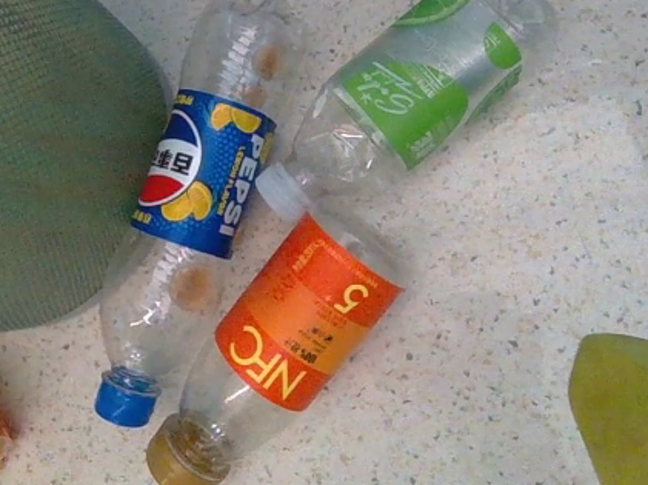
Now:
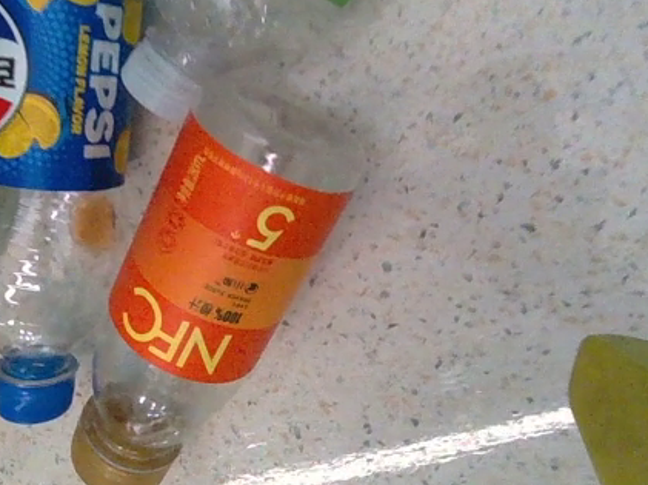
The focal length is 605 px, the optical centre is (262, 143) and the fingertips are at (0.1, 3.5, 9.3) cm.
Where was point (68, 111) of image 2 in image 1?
[218, 198]
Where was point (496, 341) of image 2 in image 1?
[481, 424]
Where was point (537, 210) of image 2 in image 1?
[521, 332]
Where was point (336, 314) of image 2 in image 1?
[366, 386]
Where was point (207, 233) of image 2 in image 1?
[309, 294]
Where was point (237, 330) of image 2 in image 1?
[310, 369]
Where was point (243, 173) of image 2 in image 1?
[343, 258]
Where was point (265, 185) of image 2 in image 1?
[355, 269]
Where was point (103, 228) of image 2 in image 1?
[197, 293]
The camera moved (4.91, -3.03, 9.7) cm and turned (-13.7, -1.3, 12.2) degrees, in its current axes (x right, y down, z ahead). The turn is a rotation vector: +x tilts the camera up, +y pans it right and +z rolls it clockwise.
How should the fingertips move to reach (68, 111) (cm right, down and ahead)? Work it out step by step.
Match in image 1: (218, 198)
Lens distortion: small
Corrected for the turn = (218, 198) rotated by (13.7, 1.3, -12.2) degrees = (229, 60)
Parallax in x = 229 - 68 = 161 px
Pixels from centre = 229 - 262 = -33 px
Depth = (focal length · move right - pixels from centre · move ahead) / parallax = (605 · 4.91 - (-33) · 9.7) / 161 = (2970.55 - (-320.1)) / 161 = 3290.65 / 161 = 20.4 cm
Right of the camera = (x - centre x) · depth / focal length = (68 - 262) · 20.4 / 605 = -6.5 cm
Down from the camera = (y - centre y) · depth / focal length = (111 - 143) · 20.4 / 605 = -1.1 cm
Offset = (right, down, depth) - fingertips = (-6.5, -1.1, 20.4) - (0.1, 3.5, 9.3) = (-6.6, -4.6, 11.1) cm
Between the fingers? no
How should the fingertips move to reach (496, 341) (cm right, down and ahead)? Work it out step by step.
Match in image 1: (481, 424)
Lens distortion: small
Corrected for the turn = (481, 424) rotated by (13.7, 1.3, -12.2) degrees = (518, 216)
Parallax in y = 216 - 341 = -125 px
Pixels from centre = 216 - 143 = 73 px
Depth = (focal length · move down - pixels from centre · move ahead) / parallax = (605 · (-3.03) - 73 · 9.7) / (-125) = (-1833.15 - 708.1) / (-125) = -2541.25 / (-125) = 20.3 cm
Right of the camera = (x - centre x) · depth / focal length = (496 - 262) · 20.3 / 605 = 7.9 cm
Down from the camera = (y - centre y) · depth / focal length = (341 - 143) · 20.3 / 605 = 6.6 cm
Offset = (right, down, depth) - fingertips = (7.9, 6.6, 20.3) - (0.1, 3.5, 9.3) = (7.8, 3.1, 11.0) cm
Between the fingers? no
